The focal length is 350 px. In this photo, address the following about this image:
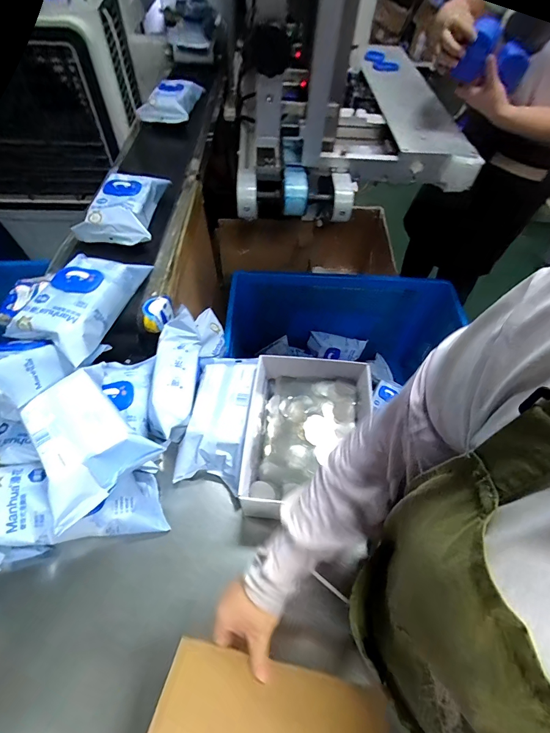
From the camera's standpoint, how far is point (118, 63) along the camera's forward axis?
1.475 meters

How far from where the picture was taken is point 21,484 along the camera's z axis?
1.654 ft

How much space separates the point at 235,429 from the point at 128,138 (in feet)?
5.124

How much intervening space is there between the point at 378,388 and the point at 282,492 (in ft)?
3.866

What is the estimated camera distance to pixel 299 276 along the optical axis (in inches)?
59.18

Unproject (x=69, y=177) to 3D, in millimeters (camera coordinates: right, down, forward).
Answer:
(-981, -905, 1690)

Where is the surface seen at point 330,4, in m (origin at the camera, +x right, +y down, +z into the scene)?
(0.119, -0.769, 0.750)

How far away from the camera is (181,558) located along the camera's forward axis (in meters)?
0.567

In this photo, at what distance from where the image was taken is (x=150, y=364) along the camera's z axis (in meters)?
0.696

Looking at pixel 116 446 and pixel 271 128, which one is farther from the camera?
pixel 271 128

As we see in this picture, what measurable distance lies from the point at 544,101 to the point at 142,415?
114.0 cm

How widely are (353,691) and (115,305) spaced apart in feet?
2.219

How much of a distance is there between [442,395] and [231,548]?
0.463 m

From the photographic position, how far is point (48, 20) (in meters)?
1.252

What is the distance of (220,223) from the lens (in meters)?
1.535

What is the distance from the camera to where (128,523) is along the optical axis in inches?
21.09

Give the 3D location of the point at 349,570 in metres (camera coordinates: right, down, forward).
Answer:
(0.122, 0.335, 0.581)

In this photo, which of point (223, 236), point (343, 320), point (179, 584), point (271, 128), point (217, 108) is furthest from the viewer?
point (217, 108)

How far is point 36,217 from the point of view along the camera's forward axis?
1.878 metres

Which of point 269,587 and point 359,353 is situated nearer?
point 269,587

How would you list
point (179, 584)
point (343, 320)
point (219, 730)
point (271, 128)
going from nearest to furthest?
point (219, 730) → point (179, 584) → point (271, 128) → point (343, 320)

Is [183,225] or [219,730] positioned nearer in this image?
[219,730]

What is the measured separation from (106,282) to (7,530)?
41.9 centimetres
